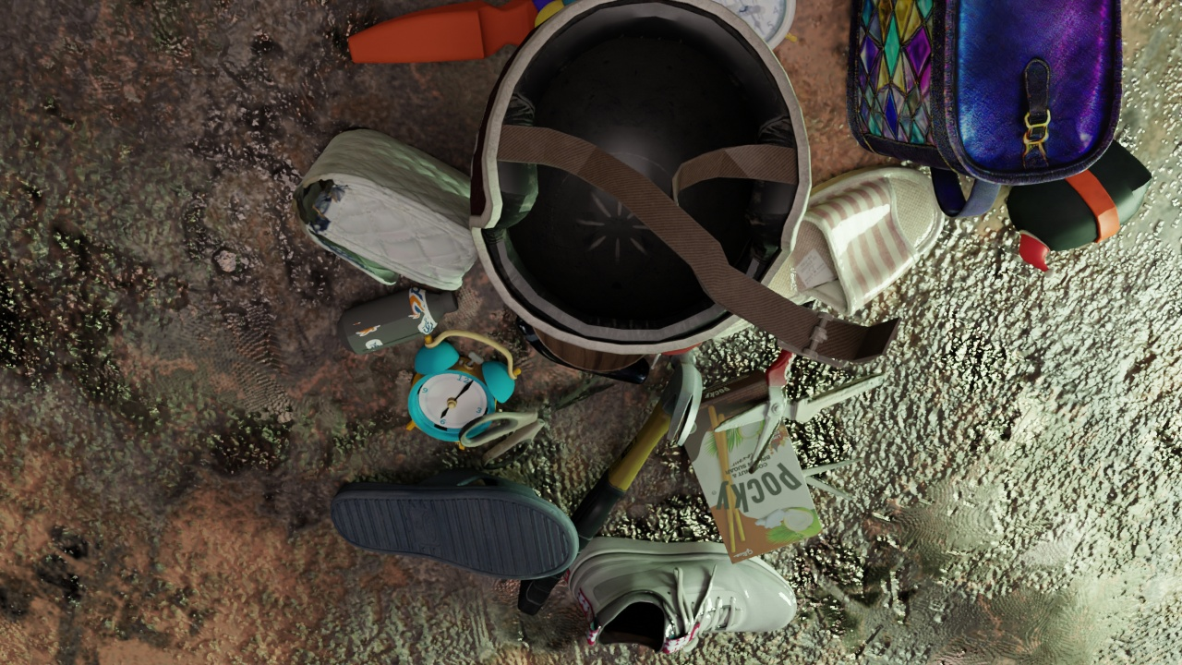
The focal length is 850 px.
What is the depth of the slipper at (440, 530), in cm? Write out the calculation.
Edges: (337, 493), (579, 544)
Physical size parallel to the image plane ~ 25.2 cm
Size in pixels = sqrt((579 - 337)**2 + (544 - 493)**2) = 247 px
Depth = focal length * physical size / size in pixels = 850 * 25.2 / 247 = 86.7 cm
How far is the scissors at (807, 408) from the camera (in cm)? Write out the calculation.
Edges: (722, 434), (885, 322)
Physical size parallel to the image plane ~ 19.5 cm
Size in pixels = sqrt((885 - 722)**2 + (434 - 322)**2) = 198 px
Depth = focal length * physical size / size in pixels = 850 * 19.5 / 198 = 83.7 cm
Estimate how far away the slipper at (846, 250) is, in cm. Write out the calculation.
Edges: (905, 167), (837, 312)
Physical size parallel to the image plane ~ 14.5 cm
Size in pixels = sqrt((905 - 837)**2 + (312 - 167)**2) = 160 px
Depth = focal length * physical size / size in pixels = 850 * 14.5 / 160 = 77.0 cm
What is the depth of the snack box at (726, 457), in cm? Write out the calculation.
Edges: (715, 388), (778, 548)
Physical size parallel to the image plane ~ 17.7 cm
Size in pixels = sqrt((778 - 715)**2 + (548 - 388)**2) = 172 px
Depth = focal length * physical size / size in pixels = 850 * 17.7 / 172 = 87.5 cm
